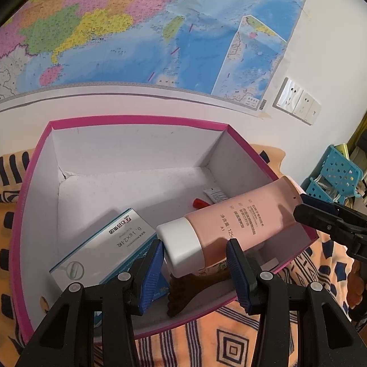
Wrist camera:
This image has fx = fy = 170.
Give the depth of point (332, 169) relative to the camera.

The range from the camera to point (332, 169) is 627 millimeters.

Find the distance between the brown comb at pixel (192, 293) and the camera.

From the look of it, the brown comb at pixel (192, 293) is 163 millimeters from the camera.

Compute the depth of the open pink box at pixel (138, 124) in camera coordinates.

Relative to the camera, the open pink box at pixel (138, 124) sits at a depth of 235 millimeters.

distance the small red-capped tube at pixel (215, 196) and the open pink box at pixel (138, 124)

Straight-line distance, the small red-capped tube at pixel (215, 196) to the open pink box at pixel (138, 124): 172 millimeters.

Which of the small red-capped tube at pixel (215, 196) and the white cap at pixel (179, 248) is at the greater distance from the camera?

Comparing the small red-capped tube at pixel (215, 196) with the white cap at pixel (179, 248), the object at greater depth is the small red-capped tube.

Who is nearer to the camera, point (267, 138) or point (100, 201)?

Comparing point (267, 138) with point (100, 201), the nearer to the camera is point (100, 201).

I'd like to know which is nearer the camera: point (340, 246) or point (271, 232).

Of point (340, 246) and point (271, 232), the lower depth value goes to point (271, 232).

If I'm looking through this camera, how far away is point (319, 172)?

Relative to the camera, point (319, 172) sits at a depth of 726 millimeters.

